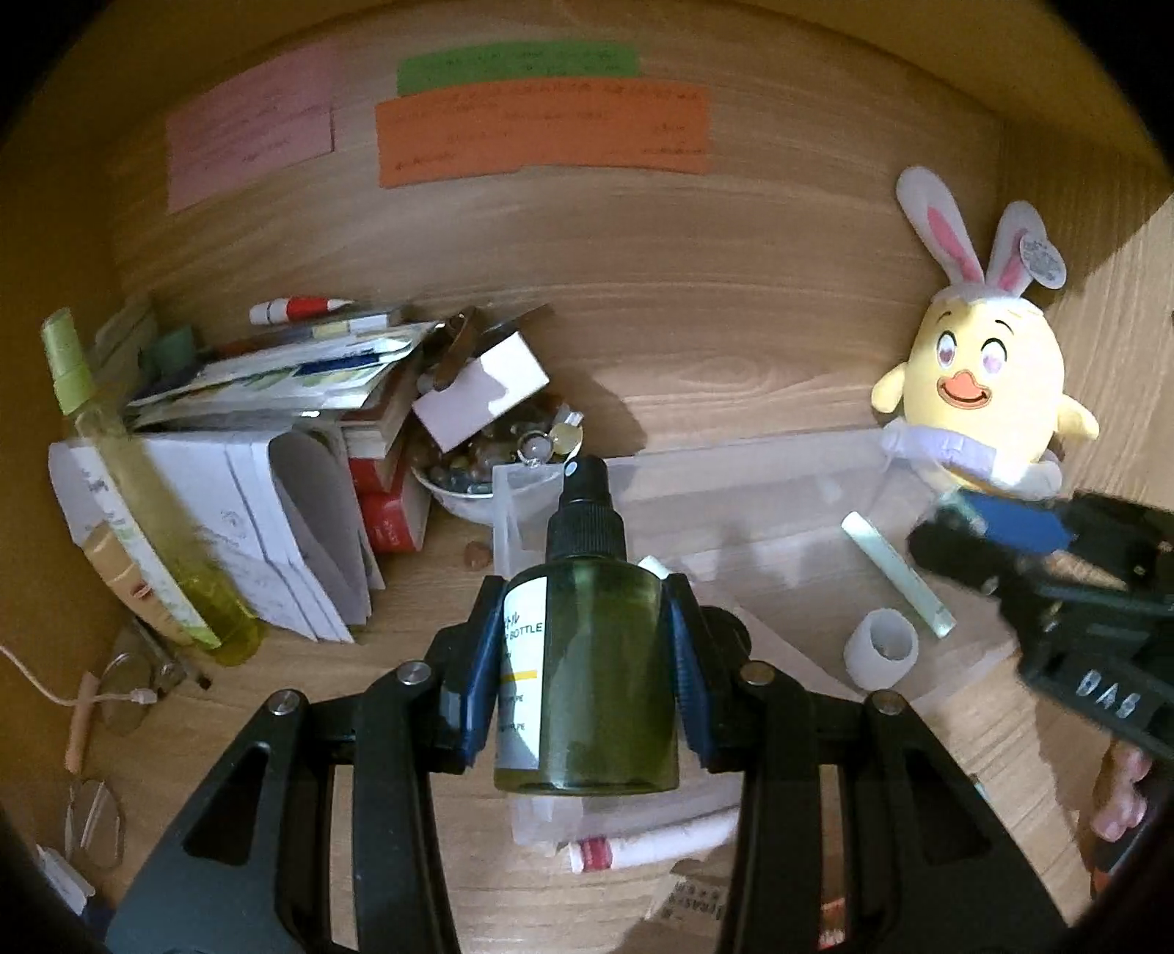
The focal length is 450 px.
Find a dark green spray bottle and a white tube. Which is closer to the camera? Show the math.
Dark green spray bottle: pixel (585, 704), depth ≈ 8.0 cm
White tube: pixel (882, 647), depth ≈ 18.4 cm
Depths: 8.0 < 18.4
Closer to the camera: dark green spray bottle
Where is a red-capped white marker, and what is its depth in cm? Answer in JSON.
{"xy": [283, 310], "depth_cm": 23.7}
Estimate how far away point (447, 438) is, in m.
0.24
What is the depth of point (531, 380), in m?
0.24
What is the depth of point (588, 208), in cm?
25.0
